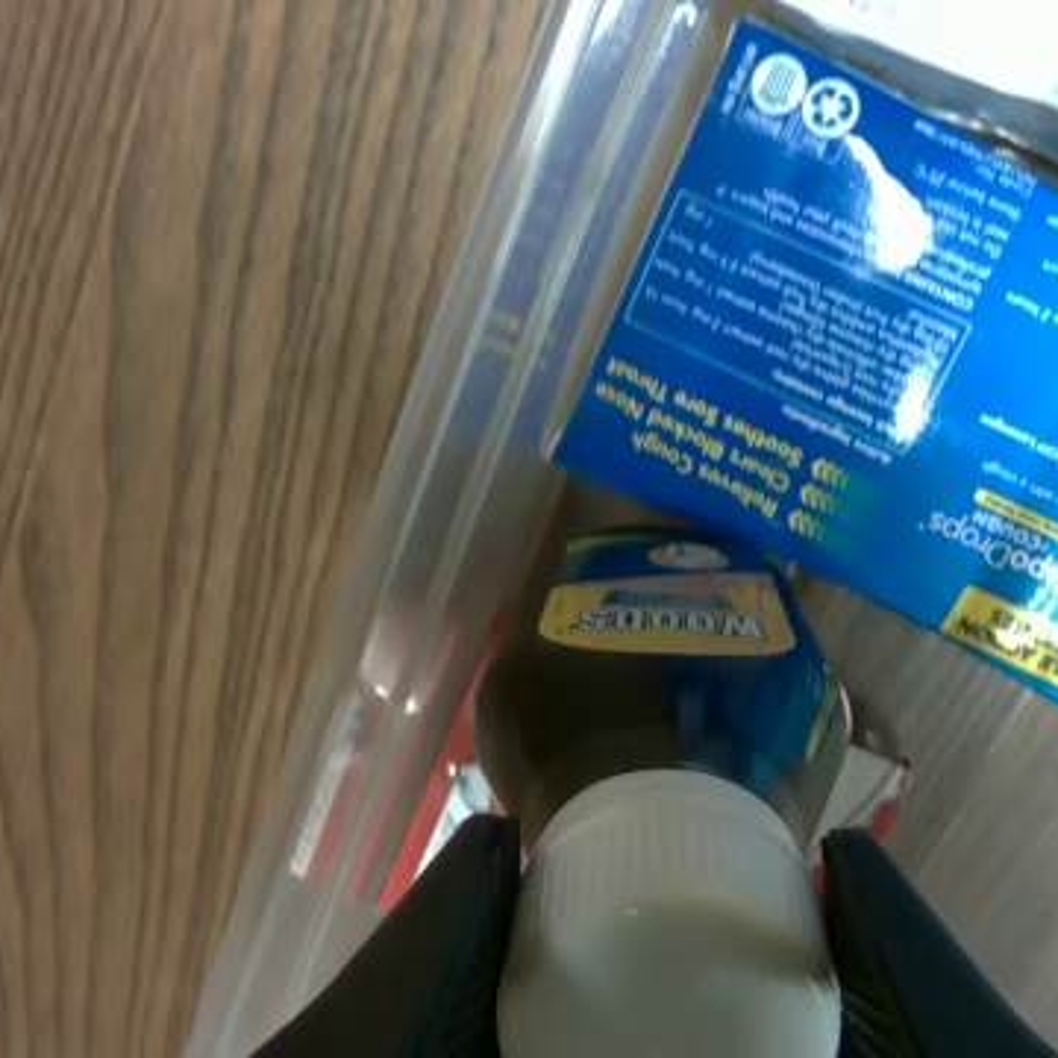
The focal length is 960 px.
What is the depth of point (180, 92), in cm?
19.6
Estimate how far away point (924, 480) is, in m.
0.158
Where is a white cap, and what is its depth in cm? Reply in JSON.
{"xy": [671, 956], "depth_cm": 7.4}
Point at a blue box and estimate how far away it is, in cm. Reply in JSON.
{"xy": [944, 383], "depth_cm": 15.4}
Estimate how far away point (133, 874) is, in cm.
24.6
